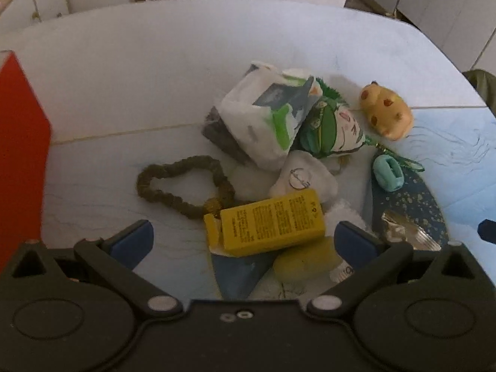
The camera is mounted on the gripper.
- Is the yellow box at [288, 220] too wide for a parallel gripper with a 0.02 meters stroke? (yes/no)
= Yes.
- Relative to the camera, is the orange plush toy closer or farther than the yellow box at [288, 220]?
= farther
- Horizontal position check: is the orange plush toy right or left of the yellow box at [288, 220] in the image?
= right
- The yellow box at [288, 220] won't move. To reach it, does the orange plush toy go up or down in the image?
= down
